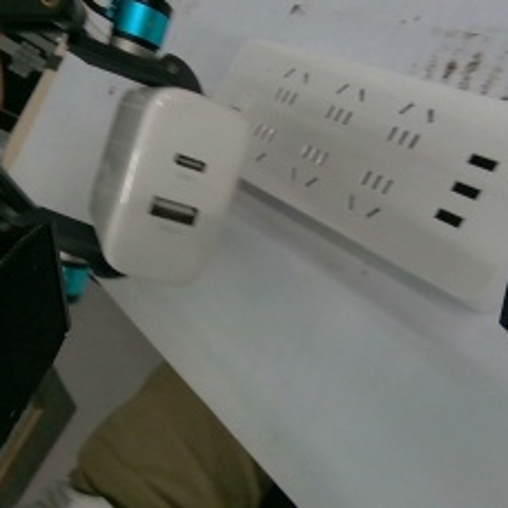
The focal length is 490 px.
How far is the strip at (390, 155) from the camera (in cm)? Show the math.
Actual size ≈ 8.6 cm
Opposite edges: (347, 240), (428, 83)
Apparent size = √((428 − 347)² + (240 − 83)²) = 177 px
Depth = focal length × actual size / apparent size = 490 × 8.6 / 177 = 23.8 cm
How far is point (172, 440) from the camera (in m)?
0.505
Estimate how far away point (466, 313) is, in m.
0.222
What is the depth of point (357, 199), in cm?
24.2
